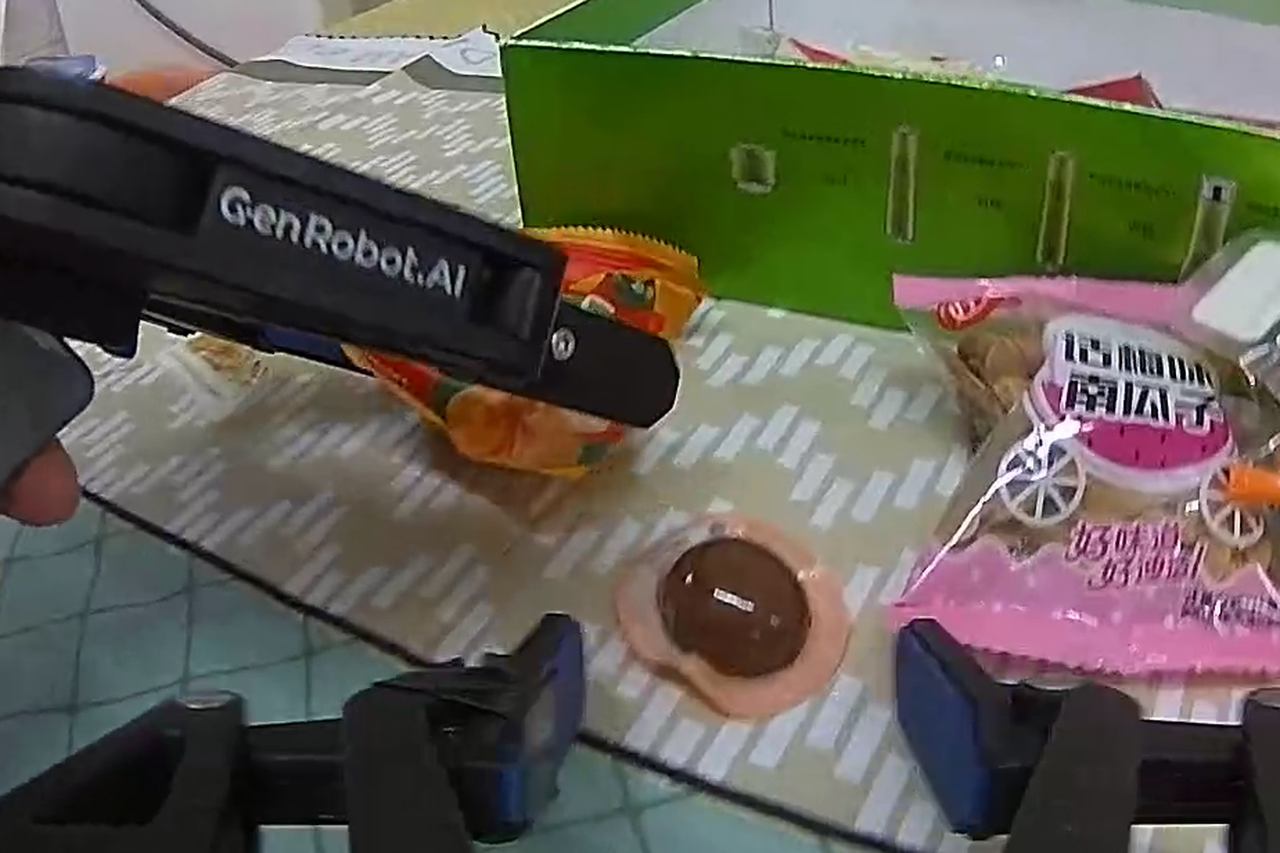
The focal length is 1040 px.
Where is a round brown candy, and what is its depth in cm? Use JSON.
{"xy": [736, 608], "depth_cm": 17.0}
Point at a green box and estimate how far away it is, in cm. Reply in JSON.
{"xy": [658, 115], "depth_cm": 25.3}
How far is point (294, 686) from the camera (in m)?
0.17
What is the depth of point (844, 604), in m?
0.19
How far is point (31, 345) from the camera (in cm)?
12.3
